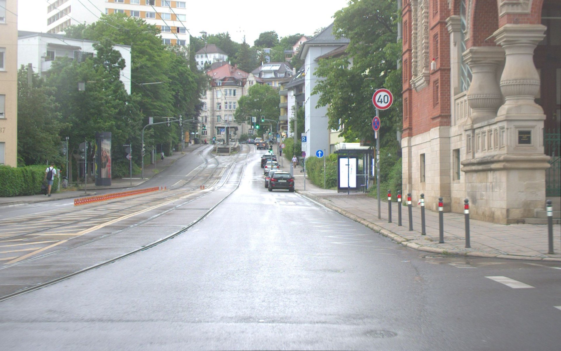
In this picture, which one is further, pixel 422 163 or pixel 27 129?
pixel 27 129

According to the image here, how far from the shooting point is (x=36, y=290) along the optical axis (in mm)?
11843

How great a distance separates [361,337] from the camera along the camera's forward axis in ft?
27.3

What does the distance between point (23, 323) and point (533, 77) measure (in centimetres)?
1630

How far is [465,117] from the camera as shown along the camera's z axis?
100 feet

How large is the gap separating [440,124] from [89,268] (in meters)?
19.9

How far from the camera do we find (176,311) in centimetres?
969

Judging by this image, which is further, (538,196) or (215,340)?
(538,196)

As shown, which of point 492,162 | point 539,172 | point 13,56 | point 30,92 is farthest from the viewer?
point 30,92

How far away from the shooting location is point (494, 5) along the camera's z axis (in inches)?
1030

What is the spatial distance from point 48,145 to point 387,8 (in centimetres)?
2620

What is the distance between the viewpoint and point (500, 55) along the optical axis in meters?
26.4

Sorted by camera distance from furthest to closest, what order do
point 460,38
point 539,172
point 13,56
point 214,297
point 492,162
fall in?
point 13,56 > point 460,38 > point 492,162 > point 539,172 > point 214,297

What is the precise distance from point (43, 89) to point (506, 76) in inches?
1796

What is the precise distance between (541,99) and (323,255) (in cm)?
1296

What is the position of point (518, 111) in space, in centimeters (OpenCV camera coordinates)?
(546, -138, 2278)

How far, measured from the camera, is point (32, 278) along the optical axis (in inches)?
508

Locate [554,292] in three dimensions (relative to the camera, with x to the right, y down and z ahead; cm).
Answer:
(303, 131, 1102)

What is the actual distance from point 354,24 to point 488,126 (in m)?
25.1

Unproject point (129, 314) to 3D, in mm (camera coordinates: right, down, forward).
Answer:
(-1440, 1373, 9693)

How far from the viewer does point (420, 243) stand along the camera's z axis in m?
19.2

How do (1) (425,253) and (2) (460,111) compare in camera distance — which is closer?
(1) (425,253)

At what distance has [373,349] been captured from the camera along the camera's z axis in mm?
7840
